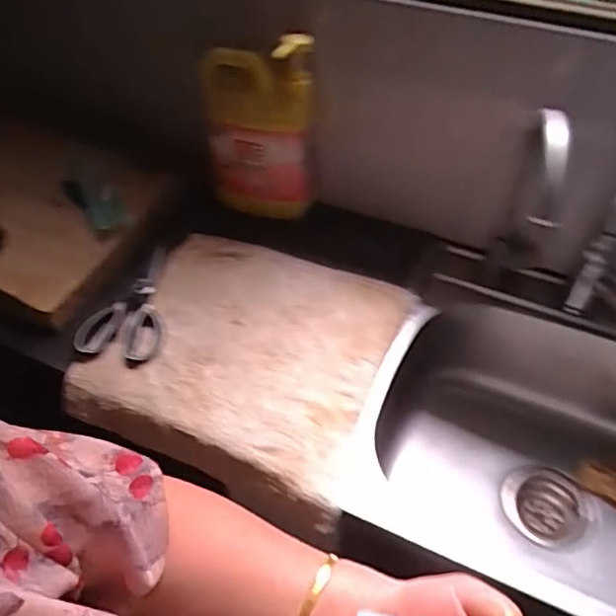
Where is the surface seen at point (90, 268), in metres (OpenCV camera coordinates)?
(-0.278, -0.051, 0.750)

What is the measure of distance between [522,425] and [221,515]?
542 mm

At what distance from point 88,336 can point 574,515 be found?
2.118 feet

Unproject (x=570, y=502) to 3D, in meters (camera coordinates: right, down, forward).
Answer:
(0.339, 0.252, 0.760)

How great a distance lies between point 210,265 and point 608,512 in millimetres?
604

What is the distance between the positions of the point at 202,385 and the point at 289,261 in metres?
0.22

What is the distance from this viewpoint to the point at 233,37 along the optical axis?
0.80 metres

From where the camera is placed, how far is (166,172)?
84.7 centimetres

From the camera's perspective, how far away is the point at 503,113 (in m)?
0.77

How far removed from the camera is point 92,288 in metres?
0.73

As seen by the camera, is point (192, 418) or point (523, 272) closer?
point (192, 418)

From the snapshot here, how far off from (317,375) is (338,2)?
41.8 cm

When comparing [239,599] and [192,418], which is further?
[192,418]

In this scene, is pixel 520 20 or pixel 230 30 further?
pixel 230 30

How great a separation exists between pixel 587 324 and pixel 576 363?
5.3 cm

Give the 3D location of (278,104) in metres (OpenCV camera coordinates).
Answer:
(-0.036, -0.252, 0.726)

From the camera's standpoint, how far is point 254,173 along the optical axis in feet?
2.60

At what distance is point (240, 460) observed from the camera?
0.60 m

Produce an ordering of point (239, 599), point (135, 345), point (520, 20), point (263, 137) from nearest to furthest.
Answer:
point (239, 599) < point (520, 20) < point (135, 345) < point (263, 137)

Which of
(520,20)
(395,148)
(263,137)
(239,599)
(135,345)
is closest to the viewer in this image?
(239,599)

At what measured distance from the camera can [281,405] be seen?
0.64 m

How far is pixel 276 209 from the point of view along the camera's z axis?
0.83 meters

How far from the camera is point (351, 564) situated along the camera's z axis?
394mm
